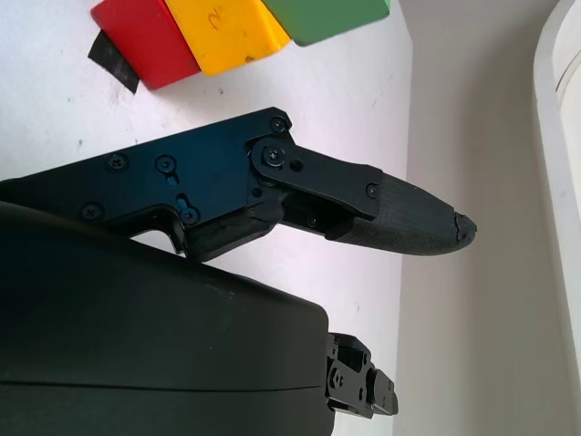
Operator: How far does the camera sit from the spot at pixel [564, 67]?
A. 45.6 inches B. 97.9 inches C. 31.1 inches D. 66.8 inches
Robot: C. 31.1 inches
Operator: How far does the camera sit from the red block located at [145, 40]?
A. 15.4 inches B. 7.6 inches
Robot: B. 7.6 inches
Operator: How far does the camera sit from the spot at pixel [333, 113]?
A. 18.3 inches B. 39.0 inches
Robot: A. 18.3 inches
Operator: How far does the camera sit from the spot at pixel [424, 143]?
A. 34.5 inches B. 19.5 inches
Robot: A. 34.5 inches
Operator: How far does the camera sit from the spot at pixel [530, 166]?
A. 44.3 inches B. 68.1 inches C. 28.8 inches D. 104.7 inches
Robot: C. 28.8 inches
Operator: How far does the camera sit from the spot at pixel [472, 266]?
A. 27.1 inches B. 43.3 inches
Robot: A. 27.1 inches
